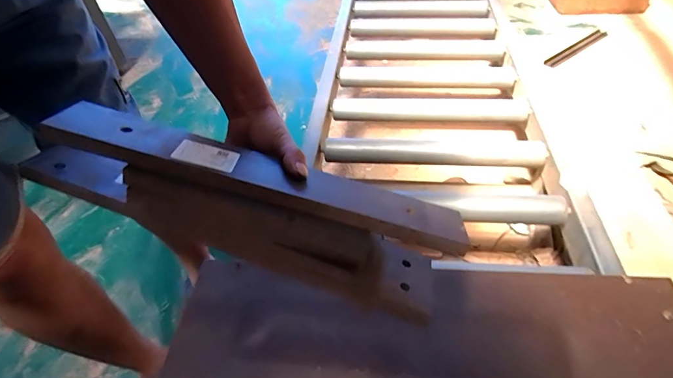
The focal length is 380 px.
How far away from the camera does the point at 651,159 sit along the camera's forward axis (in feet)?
3.71

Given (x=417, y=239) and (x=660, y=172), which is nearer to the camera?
(x=417, y=239)

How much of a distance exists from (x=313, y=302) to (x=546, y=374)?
341mm

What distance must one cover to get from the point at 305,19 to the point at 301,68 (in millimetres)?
439

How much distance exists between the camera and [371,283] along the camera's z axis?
1.318 ft

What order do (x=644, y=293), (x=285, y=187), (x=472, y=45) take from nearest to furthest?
(x=285, y=187)
(x=644, y=293)
(x=472, y=45)

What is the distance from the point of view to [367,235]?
0.40 meters

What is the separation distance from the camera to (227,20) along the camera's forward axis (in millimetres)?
430

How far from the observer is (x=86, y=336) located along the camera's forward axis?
22.08 inches

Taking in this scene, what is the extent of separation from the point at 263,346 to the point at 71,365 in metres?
0.58

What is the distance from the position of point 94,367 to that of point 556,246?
1090 millimetres

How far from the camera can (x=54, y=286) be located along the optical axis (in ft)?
1.72

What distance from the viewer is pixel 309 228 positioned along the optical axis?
1.278 ft

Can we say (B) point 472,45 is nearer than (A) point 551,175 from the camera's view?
No

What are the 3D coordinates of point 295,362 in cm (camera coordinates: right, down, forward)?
(-5.8, 24.5, 54.6)

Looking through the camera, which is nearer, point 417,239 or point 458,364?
point 417,239

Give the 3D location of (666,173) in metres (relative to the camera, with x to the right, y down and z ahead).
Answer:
(0.944, -0.045, 1.089)

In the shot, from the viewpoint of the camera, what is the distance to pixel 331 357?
55.2cm

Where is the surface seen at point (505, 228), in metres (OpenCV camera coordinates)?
(0.448, 0.104, 1.016)

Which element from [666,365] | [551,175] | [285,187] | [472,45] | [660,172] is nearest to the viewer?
[285,187]

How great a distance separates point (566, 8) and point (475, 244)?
143.9 centimetres

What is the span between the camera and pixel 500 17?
4.304 ft

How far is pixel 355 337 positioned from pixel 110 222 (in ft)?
2.84
